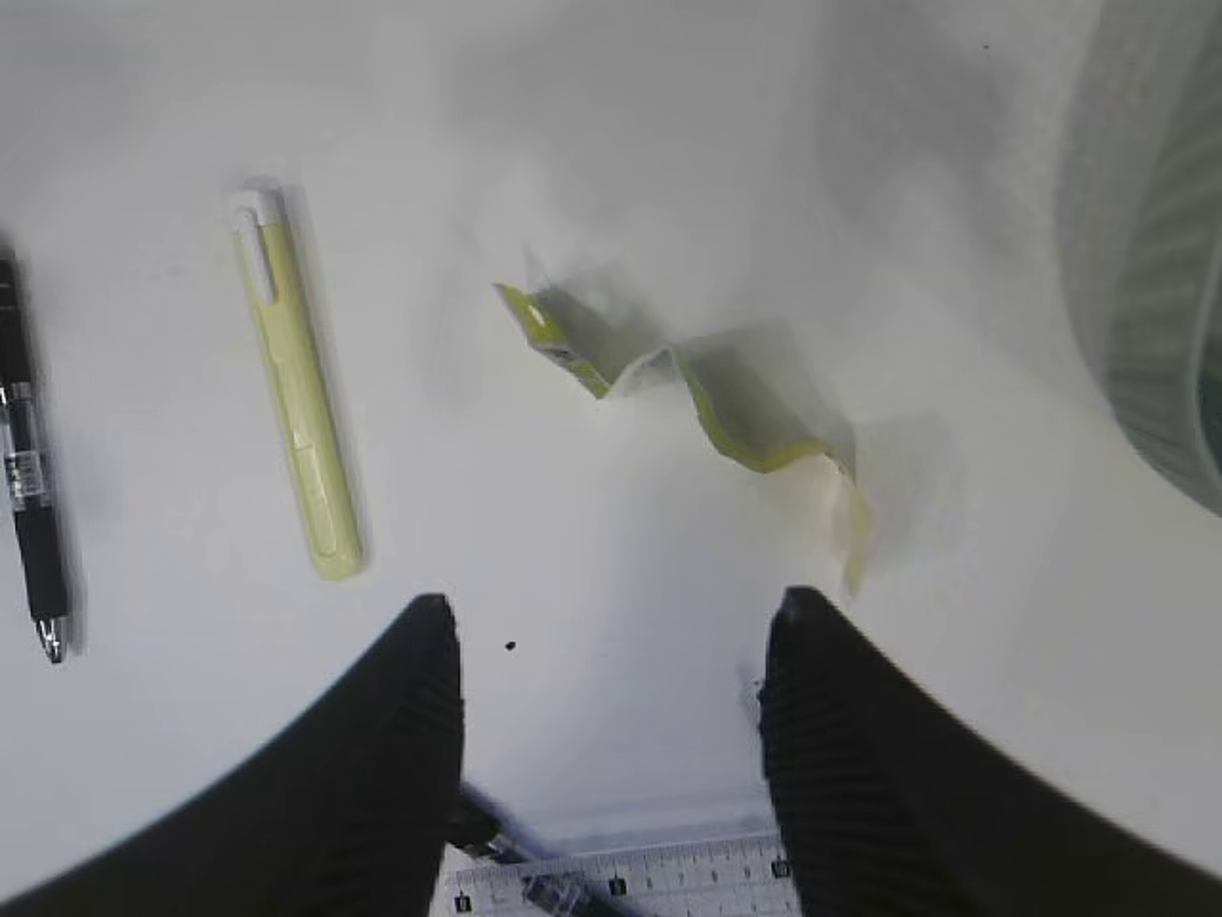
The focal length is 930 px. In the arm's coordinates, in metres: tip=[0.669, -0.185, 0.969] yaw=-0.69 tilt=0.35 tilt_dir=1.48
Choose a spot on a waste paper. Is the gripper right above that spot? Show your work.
Waste paper: at (688, 383)
Where the gripper would land: (704, 433)
Offset right in the image ≈ -0.006 m
Offset up in the image ≈ 0.015 m
Image right, in the arm's axes = (cos(yaw), sin(yaw)) = (cos(-0.69), sin(-0.69)) = (0.771, -0.637)
Image up, in the arm's axes = (-sin(yaw), cos(yaw)) = (0.637, 0.771)
Move = offset right × image right + offset up × image up = -0.006 × (0.771, -0.637) + 0.015 × (0.637, 0.771) = (0.005, 0.015) m
Target = tip + move = (0.669, -0.185) + (0.005, 0.015) = (0.674, -0.170) m
Length of the move = √(0.005² + 0.015²) = 0.016 m
Lined up (within 0.02 m)? 0.016 < 0.02, so yes
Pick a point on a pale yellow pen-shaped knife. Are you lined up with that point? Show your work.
Pale yellow pen-shaped knife: at (296, 404)
Where the gripper would land: (704, 433)
Offset right in the image ≈ -0.135 m
Offset up in the image ≈ 0.004 m
Image right, in the arm's axes = (cos(yaw), sin(yaw)) = (cos(-0.69), sin(-0.69)) = (0.771, -0.637)
Image up, in the arm's axes = (-sin(yaw), cos(yaw)) = (0.637, 0.771)
Move = offset right × image right + offset up × image up = -0.135 × (0.771, -0.637) + 0.004 × (0.637, 0.771) = (-0.102, 0.089) m
Target = tip + move = (0.669, -0.185) + (-0.102, 0.089) = (0.567, -0.096) m
Length of the move = √((-0.102)² + 0.089²) = 0.135 m
Lined up (within 0.02 m)? 0.135 ≥ 0.02, so no
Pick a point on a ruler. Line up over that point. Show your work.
Ruler: at (631, 877)
Where the gripper would land: (704, 433)
Offset right in the image ≈ -0.019 m
Offset up in the image ≈ -0.135 m
Image right, in the arm's axes = (cos(yaw), sin(yaw)) = (cos(-0.69), sin(-0.69)) = (0.771, -0.637)
Image up, in the arm's axes = (-sin(yaw), cos(yaw)) = (0.637, 0.771)
Move = offset right × image right + offset up × image up = -0.019 × (0.771, -0.637) + (-0.135) × (0.637, 0.771) = (-0.101, -0.092) m
Target = tip + move = (0.669, -0.185) + (-0.101, -0.092) = (0.568, -0.277) m
Length of the move = √((-0.101)² + (-0.092)²) = 0.137 m
Already lined up (within 0.02 m)? 0.137 ≥ 0.02, so no
